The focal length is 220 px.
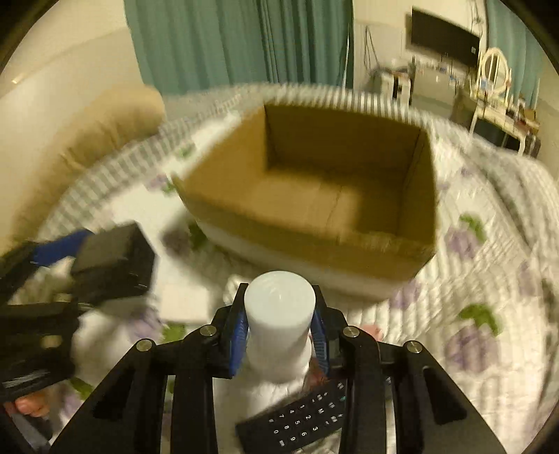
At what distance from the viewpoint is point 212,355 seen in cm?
6.6

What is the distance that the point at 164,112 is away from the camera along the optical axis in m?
0.288

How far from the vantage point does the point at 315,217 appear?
0.271 meters

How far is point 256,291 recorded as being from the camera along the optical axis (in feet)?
0.320

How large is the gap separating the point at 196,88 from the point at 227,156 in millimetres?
1364

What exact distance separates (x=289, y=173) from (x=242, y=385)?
0.287 metres

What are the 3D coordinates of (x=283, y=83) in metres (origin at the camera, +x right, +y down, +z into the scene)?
(0.049, -1.669, 1.954)

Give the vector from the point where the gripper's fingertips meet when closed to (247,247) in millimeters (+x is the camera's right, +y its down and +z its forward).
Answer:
(-30, -25, 69)

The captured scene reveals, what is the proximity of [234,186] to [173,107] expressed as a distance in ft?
1.227

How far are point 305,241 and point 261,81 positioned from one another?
232.6 centimetres

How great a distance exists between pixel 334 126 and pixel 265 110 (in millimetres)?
99

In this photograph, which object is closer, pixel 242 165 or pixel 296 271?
pixel 296 271

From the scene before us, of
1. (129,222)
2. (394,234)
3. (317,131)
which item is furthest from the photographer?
(317,131)

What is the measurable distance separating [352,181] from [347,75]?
212.1 centimetres

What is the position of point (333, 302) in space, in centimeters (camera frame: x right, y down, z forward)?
(5.8, 7.2, 21.6)

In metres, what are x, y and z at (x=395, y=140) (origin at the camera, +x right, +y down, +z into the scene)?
(0.147, -0.118, 0.224)

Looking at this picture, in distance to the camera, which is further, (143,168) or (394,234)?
(143,168)

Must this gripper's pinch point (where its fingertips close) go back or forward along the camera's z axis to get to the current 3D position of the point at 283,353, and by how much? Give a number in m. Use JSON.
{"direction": "back", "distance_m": 0.027}

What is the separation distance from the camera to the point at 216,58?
3.691 ft

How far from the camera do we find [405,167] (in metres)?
0.248

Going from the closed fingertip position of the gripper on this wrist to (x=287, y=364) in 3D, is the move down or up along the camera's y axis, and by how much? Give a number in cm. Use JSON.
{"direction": "down", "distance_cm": 4.0}

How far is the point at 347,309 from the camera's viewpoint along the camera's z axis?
0.686 feet

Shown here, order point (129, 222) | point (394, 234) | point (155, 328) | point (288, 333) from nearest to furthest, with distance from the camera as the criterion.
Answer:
point (288, 333), point (129, 222), point (155, 328), point (394, 234)

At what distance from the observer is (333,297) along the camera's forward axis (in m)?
0.219

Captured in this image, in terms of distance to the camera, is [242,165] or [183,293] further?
[242,165]

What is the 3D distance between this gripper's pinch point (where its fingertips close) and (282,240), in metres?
0.043

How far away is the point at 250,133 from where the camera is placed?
0.853 ft
